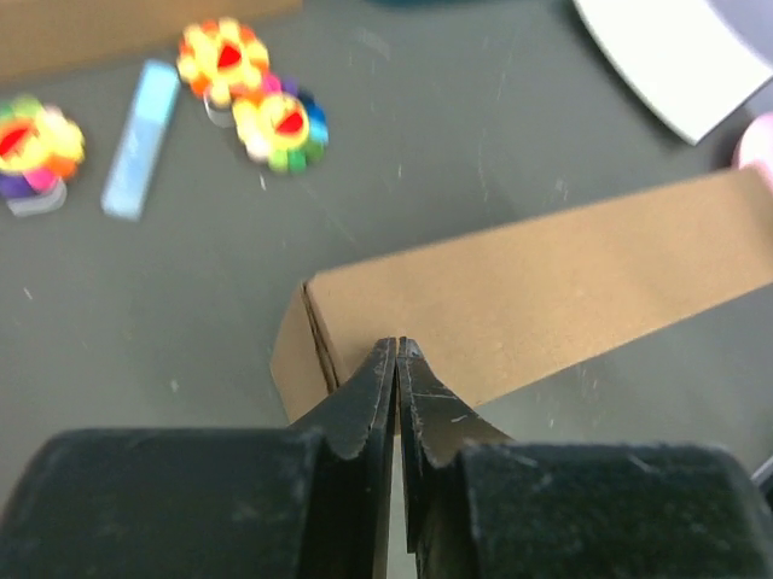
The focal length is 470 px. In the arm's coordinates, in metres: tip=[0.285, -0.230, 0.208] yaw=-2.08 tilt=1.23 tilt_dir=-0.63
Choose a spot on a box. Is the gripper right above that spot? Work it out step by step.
Box: at (511, 304)
Going straight down, the gripper lands at: (312, 408)
Gap right in the image ≈ 0.049 m
Gap up in the image ≈ 0.023 m
Image right, in the arm's axes = (cos(yaw), sin(yaw)) = (cos(-2.08), sin(-2.08)) = (-0.487, -0.873)
Image up, in the arm's axes = (-sin(yaw), cos(yaw)) = (0.873, -0.487)
Move = gap right · image right + gap up · image up = 0.049 · (-0.487, -0.873) + 0.023 · (0.873, -0.487) = (-0.004, -0.054) m
Target = tip + move = (0.285, -0.230) + (-0.004, -0.054) = (0.281, -0.284) m
Length of the move = √((-0.004)² + (-0.054)²) = 0.054 m
Lined up (within 0.02 m)? 0.054 ≥ 0.02, so no
